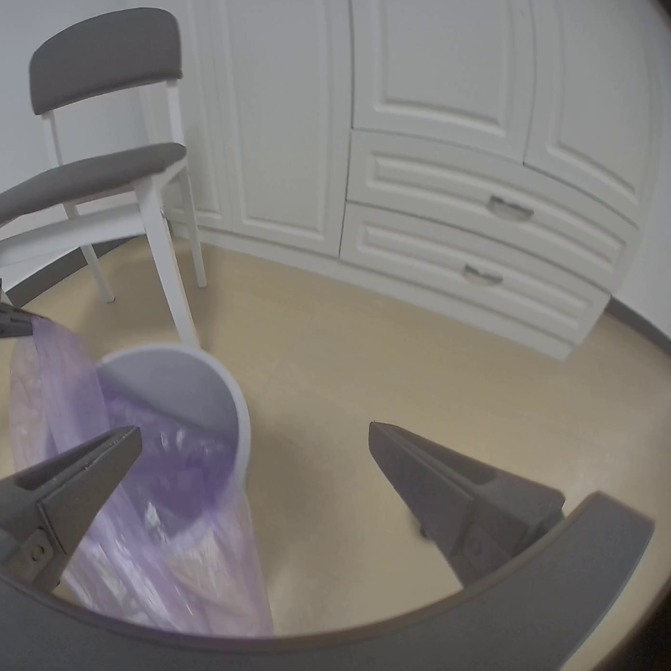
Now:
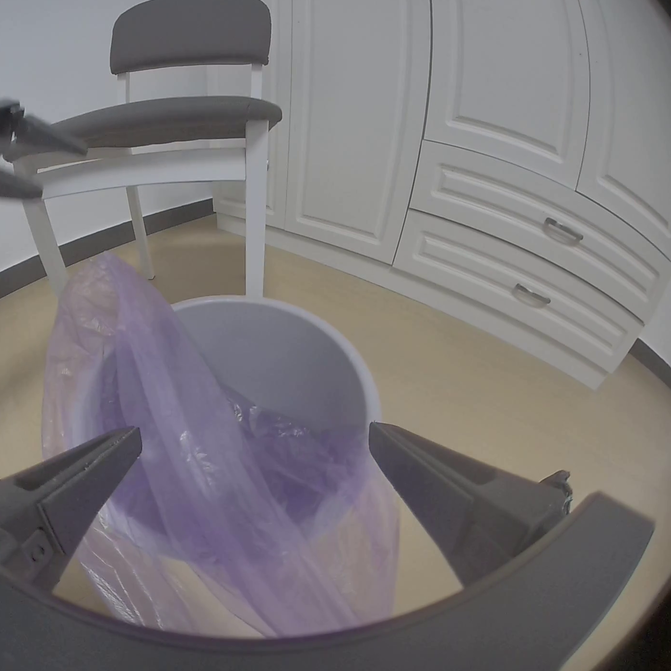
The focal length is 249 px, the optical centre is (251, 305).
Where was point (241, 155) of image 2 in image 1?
[136, 211]
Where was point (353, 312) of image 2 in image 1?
[302, 310]
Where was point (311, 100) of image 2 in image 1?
[238, 101]
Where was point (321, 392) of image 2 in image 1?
[228, 420]
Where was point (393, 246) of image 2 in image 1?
[337, 239]
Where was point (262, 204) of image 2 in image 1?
[167, 249]
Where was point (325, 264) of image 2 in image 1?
[277, 261]
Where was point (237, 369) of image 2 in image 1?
[170, 398]
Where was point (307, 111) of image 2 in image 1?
[236, 114]
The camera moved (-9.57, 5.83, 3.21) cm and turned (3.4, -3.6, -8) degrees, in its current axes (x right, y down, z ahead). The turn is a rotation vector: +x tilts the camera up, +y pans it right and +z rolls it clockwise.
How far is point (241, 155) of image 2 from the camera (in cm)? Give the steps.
Match in image 1: (136, 211)
Lens distortion: too large to triangulate
Estimated depth ≈ 26.3 cm
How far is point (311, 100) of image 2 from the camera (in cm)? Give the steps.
Match in image 1: (238, 101)
Lens distortion: too large to triangulate
Estimated depth ≈ 59.3 cm
